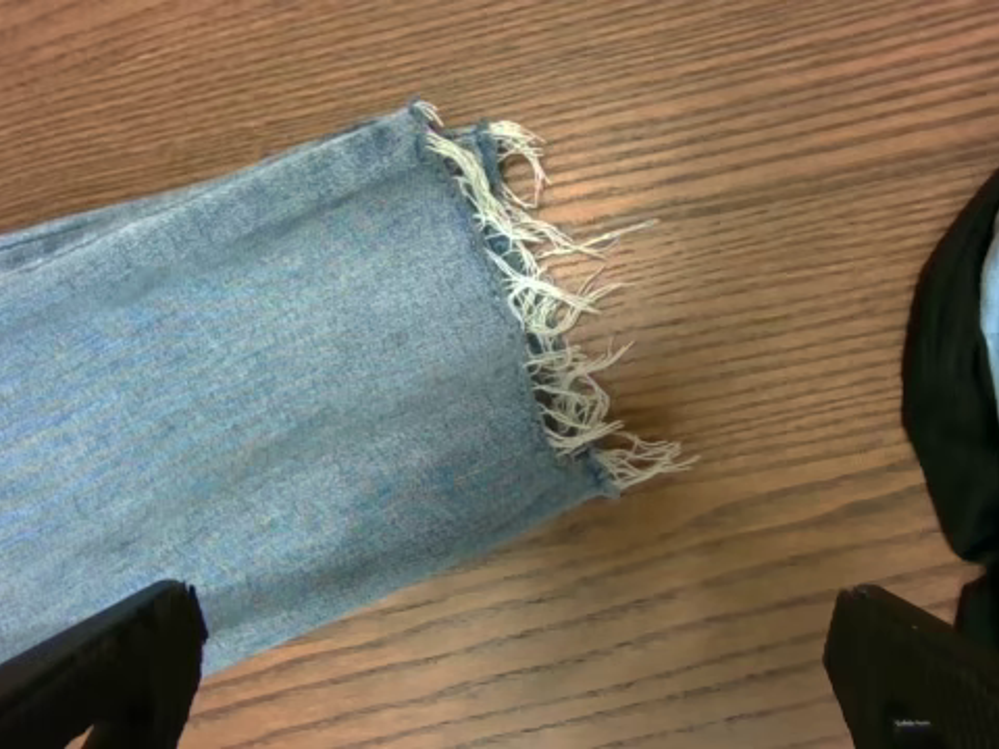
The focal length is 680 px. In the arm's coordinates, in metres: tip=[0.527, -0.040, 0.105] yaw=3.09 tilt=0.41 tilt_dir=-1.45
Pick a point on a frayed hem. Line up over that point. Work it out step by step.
Frayed hem: pixel (633, 458)
Going straight down, the gripper lands at: (543, 480)
Offset right in the image ≈ 0.027 m
Offset up in the image ≈ 0.006 m
Image right, in the arm's axes = (cos(yaw), sin(yaw)) = (cos(3.09), sin(3.09)) = (-0.999, 0.052)
Image up, in the arm's axes = (-sin(yaw), cos(yaw)) = (-0.052, -0.999)
Move = offset right × image right + offset up × image up = 0.027 × (-0.999, 0.052) + 0.006 × (-0.052, -0.999) = (-0.027, -0.005) m
New position = tip + move = (0.527, -0.040) + (-0.027, -0.005) = (0.500, -0.045) m
Distance to move = √((-0.027)² + (-0.005)²) = 0.027 m
Already lined up (within 0.02 m)? 0.027 ≥ 0.02, so no
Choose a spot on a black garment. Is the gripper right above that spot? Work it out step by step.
Black garment: pixel (981, 496)
Going straight down, the gripper lands at: (543, 480)
Offset right in the image ≈ 0.119 m
Offset up in the image ≈ -0.001 m
Image right, in the arm's axes = (cos(yaw), sin(yaw)) = (cos(3.09), sin(3.09)) = (-0.999, 0.052)
Image up, in the arm's axes = (-sin(yaw), cos(yaw)) = (-0.052, -0.999)
Move = offset right × image right + offset up × image up = 0.119 × (-0.999, 0.052) + (-0.001) × (-0.052, -0.999) = (-0.119, 0.007) m
New position = tip + move = (0.527, -0.040) + (-0.119, 0.007) = (0.408, -0.033) m
Distance to move = √((-0.119)² + 0.007²) = 0.119 m
Lined up (within 0.02 m)? 0.119 ≥ 0.02, so no
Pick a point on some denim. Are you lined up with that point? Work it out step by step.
Denim: pixel (194, 392)
Going straight down, the gripper lands at: (543, 480)
Offset right in the image ≈ -0.111 m
Offset up in the image ≈ 0.024 m
Image right, in the arm's axes = (cos(yaw), sin(yaw)) = (cos(3.09), sin(3.09)) = (-0.999, 0.052)
Image up, in the arm's axes = (-sin(yaw), cos(yaw)) = (-0.052, -0.999)
Move = offset right × image right + offset up × image up = -0.111 × (-0.999, 0.052) + 0.024 × (-0.052, -0.999) = (0.110, -0.030) m
New position = tip + move = (0.527, -0.040) + (0.110, -0.030) = (0.637, -0.070) m
Distance to move = √(0.110² + (-0.030)²) = 0.114 m
Lined up (within 0.02 m)? 0.114 ≥ 0.02, so no
